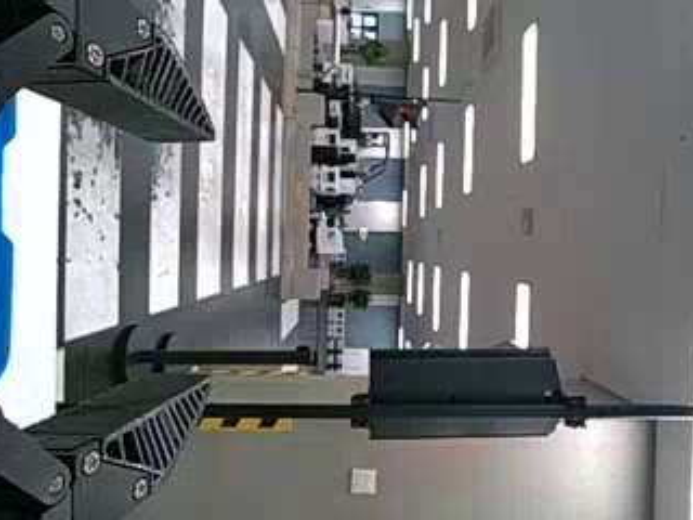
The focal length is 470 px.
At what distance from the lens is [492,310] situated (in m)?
5.384

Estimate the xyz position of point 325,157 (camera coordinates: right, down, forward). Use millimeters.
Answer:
(-408, -2133, 9745)

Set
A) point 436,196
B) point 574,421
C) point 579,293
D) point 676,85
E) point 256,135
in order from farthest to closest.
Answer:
point 436,196 → point 256,135 → point 579,293 → point 676,85 → point 574,421

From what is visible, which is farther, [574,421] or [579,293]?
[579,293]

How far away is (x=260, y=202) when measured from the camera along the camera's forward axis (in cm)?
535.2

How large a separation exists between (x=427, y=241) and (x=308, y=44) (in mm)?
4460

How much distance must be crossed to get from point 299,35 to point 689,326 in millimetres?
6307

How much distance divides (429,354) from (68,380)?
1.417 m

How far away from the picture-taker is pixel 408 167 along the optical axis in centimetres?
1214.2

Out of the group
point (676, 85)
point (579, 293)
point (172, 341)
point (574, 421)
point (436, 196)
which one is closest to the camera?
point (574, 421)

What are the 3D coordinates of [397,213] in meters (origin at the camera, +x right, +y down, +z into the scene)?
(1.415, -1.281, 12.820)

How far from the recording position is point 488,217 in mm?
5710

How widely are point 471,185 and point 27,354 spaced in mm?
6625

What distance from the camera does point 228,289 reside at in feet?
13.499

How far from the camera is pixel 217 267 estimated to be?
12.499 feet

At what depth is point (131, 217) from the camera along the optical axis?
2.364 metres

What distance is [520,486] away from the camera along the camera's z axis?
7.802 ft

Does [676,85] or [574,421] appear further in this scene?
[676,85]

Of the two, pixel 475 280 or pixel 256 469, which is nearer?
pixel 256 469

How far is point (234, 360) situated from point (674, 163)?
96.88 inches

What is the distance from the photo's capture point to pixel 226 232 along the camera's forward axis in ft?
13.147

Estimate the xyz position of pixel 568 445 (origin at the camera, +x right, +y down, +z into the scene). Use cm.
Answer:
(116.4, 97.2, 237.3)

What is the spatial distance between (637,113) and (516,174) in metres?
2.129
